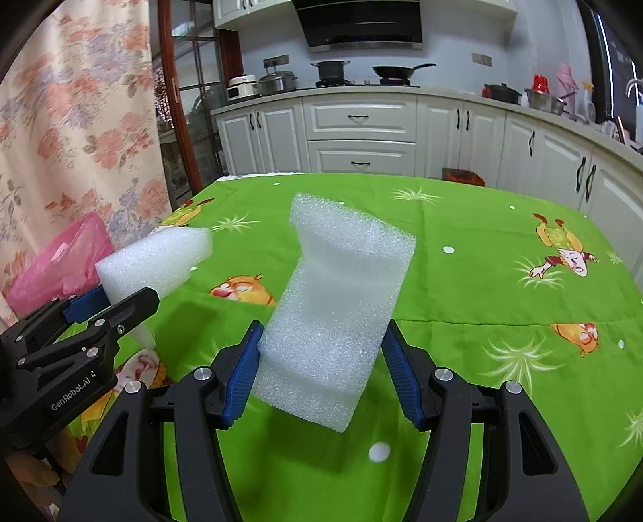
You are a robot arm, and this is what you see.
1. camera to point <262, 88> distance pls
153.9cm
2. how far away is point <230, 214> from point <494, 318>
34.8cm
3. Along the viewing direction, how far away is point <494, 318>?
15.9cm
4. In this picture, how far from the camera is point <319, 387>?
9.5cm
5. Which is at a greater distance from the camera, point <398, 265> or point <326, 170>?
point <326, 170>
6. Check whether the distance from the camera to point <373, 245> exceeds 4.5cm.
yes
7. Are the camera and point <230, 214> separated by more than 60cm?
no
